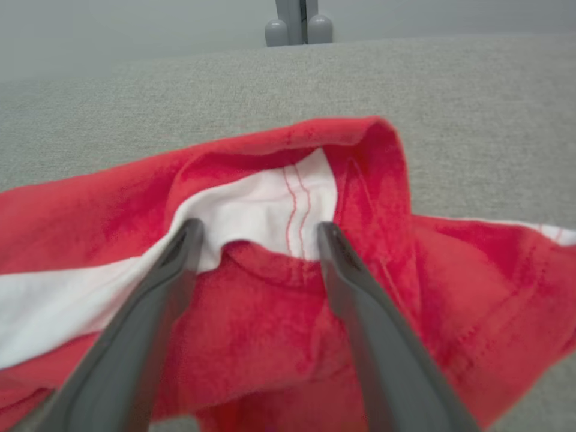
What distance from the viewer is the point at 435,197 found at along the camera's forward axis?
0.136 metres

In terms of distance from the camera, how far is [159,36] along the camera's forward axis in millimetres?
493

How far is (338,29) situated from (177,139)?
1.331 ft

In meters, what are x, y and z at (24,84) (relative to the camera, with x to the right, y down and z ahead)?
(-0.263, -0.132, 0.262)

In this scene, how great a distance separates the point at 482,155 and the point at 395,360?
4.88 inches

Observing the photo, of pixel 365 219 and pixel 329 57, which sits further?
pixel 329 57

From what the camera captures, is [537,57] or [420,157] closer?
[420,157]

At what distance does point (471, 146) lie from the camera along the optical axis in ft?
0.491

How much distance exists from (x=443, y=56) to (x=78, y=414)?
0.252 m

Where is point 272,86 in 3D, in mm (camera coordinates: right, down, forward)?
(-11, -89, 199)

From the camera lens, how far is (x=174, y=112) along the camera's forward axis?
0.193 m

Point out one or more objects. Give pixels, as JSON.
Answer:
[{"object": "garment", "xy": [264, 288]}]

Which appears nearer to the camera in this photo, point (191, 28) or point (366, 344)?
point (366, 344)

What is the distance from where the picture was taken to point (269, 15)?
17.73 inches

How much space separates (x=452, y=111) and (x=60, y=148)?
249mm

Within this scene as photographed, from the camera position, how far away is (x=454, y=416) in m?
0.054

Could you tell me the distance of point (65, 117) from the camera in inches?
8.24

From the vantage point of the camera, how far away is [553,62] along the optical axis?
0.600ft
